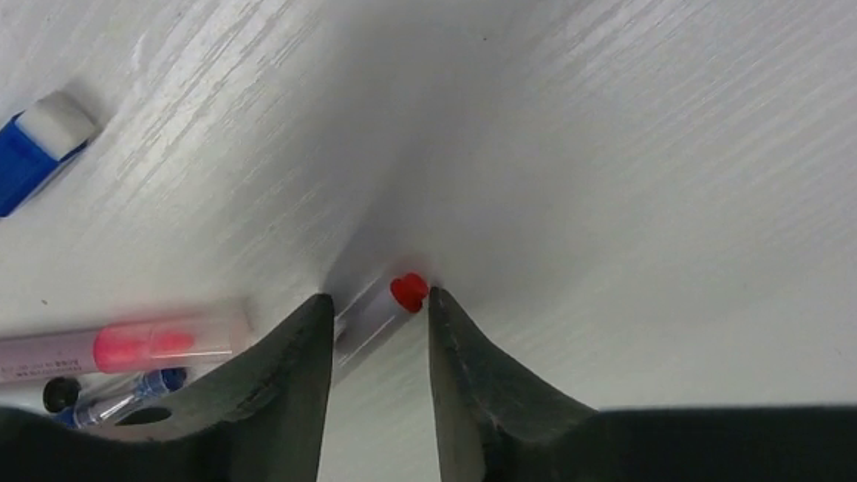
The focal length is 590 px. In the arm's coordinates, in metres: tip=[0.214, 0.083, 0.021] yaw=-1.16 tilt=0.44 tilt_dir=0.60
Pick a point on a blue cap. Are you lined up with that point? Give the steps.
Blue cap: at (11, 167)
Spot straight below the gripper: (379, 307)
Gap right in the image ≈ -0.077 m
Gap up in the image ≈ 0.042 m
Image right, in the arm's axes = (cos(yaw), sin(yaw)) = (cos(-1.16), sin(-1.16)) = (0.399, -0.917)
Image up, in the arm's axes = (-sin(yaw), cos(yaw)) = (0.917, 0.399)
Move = gap right · image right + gap up · image up = -0.077 · (0.399, -0.917) + 0.042 · (0.917, 0.399) = (0.008, 0.087) m
Target = tip + move = (0.214, 0.083) + (0.008, 0.087) = (0.222, 0.170) m
Length of the move = √(0.008² + 0.087²) = 0.087 m
Lined up (within 0.02 m)? 0.087 ≥ 0.02, so no
